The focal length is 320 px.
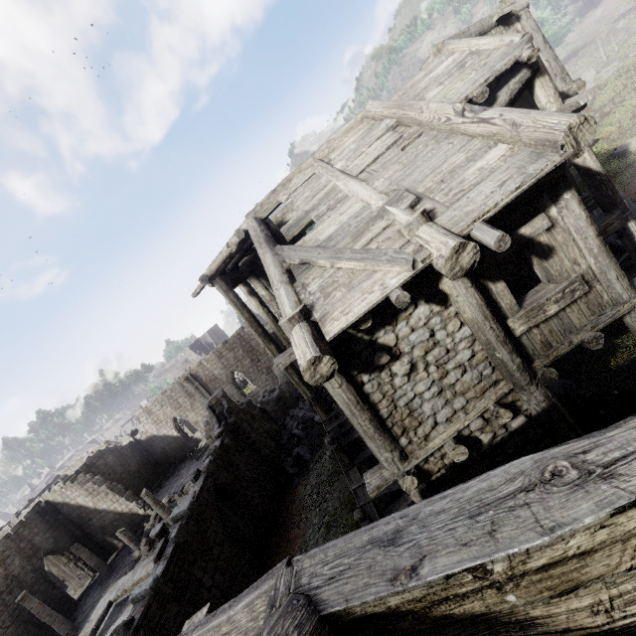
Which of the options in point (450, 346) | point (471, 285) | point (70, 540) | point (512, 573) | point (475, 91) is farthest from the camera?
point (70, 540)

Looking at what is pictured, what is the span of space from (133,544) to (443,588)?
27793mm

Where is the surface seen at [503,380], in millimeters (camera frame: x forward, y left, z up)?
(5539, -3228, -1082)

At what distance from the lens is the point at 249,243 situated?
39.7 ft

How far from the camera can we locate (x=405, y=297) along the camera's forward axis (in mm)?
4629

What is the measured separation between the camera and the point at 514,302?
542 centimetres

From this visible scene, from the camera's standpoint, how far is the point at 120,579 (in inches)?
786

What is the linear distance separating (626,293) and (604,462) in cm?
564

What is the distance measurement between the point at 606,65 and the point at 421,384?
4580cm

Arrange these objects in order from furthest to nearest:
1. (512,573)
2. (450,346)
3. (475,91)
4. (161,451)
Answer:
1. (161,451)
2. (475,91)
3. (450,346)
4. (512,573)

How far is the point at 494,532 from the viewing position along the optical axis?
1.47 meters

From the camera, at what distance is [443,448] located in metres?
5.76

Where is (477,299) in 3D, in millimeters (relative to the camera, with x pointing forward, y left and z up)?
(5148, -2582, 298)

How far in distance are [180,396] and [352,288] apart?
106ft

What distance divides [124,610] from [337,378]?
22.9 metres

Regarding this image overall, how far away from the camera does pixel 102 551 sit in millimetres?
25219

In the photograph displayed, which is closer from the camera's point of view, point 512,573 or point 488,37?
point 512,573

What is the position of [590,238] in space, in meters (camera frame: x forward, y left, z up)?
(5.15, -4.42, 1.30)

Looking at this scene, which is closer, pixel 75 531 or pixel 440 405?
pixel 440 405

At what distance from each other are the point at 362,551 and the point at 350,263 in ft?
13.9

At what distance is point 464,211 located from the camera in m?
4.71

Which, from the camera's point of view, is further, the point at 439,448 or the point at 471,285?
the point at 439,448

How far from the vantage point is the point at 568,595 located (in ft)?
4.76
